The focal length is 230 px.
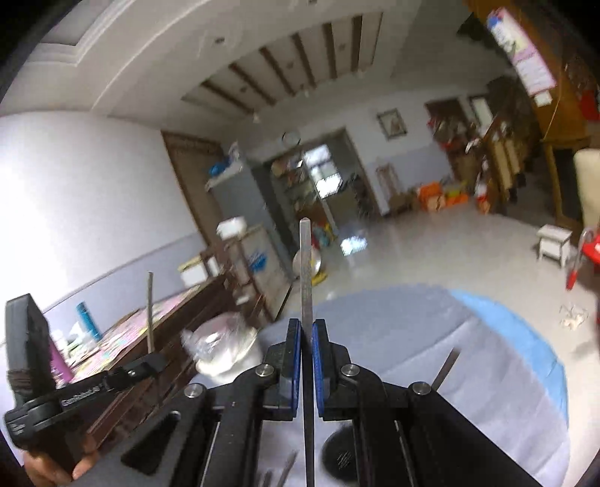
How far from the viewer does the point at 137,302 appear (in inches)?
54.51

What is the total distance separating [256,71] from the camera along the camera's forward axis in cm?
210.0

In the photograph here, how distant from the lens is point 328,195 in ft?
15.25

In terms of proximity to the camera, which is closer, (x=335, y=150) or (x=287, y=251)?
(x=287, y=251)

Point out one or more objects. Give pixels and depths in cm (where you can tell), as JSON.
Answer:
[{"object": "handle", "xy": [446, 365]}, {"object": "black holder cup", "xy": [337, 459], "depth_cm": 17.7}]

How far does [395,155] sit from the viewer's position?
12.467ft

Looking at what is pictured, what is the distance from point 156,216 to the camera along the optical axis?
1.84 metres

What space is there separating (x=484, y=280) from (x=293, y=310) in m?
1.74

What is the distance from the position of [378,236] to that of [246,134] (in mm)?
3197

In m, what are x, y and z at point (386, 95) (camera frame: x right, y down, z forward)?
(1.629, -3.297, 3.388)

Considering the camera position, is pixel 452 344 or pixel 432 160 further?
pixel 432 160

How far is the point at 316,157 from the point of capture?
14.280ft

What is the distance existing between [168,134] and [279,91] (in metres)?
1.82

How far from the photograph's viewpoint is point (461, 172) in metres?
3.43

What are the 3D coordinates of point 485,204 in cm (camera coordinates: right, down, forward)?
(236.8, -77.8, 223.1)

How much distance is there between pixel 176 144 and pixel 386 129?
142.90 inches

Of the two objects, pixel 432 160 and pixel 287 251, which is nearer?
pixel 287 251

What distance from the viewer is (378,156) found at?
3.87m
